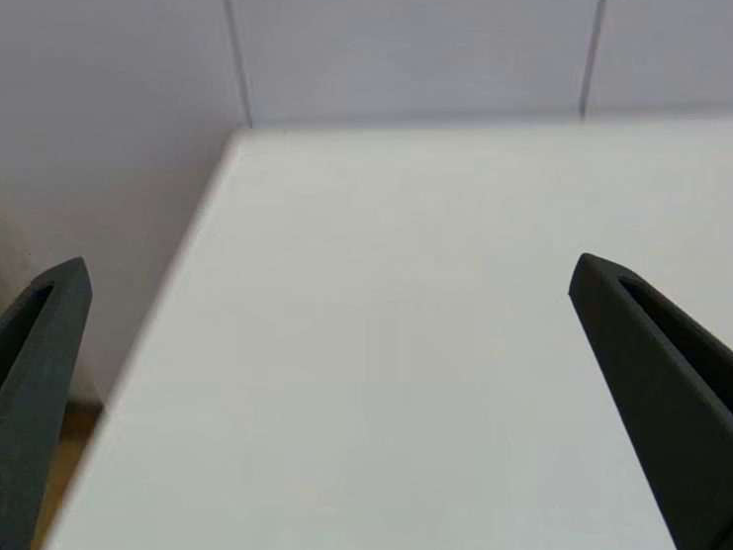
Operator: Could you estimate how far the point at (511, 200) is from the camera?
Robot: about 65.7 centimeters
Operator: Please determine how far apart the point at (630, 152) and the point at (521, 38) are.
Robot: about 17.0 centimeters
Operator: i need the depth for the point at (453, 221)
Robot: about 63.5 centimeters
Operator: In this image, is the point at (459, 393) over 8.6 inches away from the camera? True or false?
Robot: true
